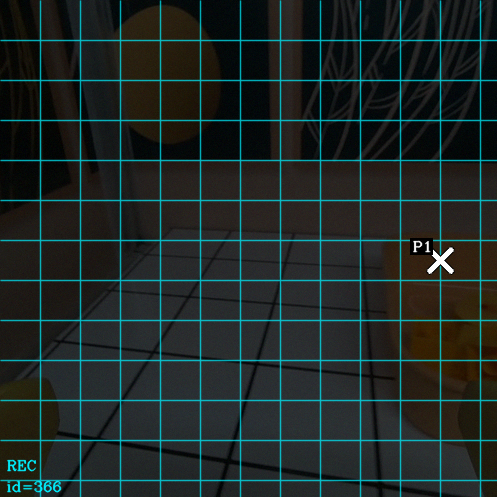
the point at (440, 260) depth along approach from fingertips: 33.2 cm
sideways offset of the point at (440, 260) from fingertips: Right: 20.5 cm
